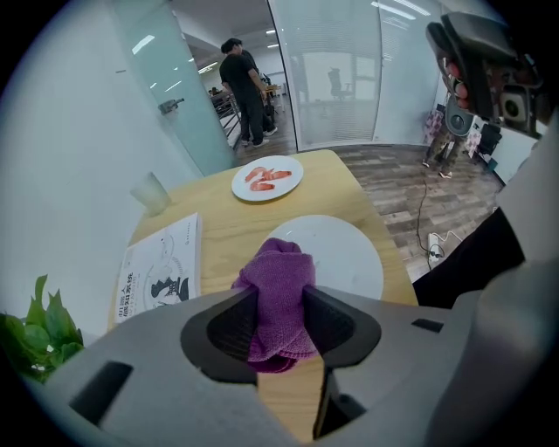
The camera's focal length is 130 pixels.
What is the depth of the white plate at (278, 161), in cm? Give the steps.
Actual size ≈ 15.2 cm
Edges: (234, 191), (301, 165)
Size in the image = √((301 − 234)² + (191 − 165)²) = 72 px
Depth = focal length × actual size ÷ size in the image = 130 × 15.2 ÷ 72 = 27.4 cm
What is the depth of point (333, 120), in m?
1.395
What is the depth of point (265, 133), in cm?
224.0
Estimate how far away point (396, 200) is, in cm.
100.6
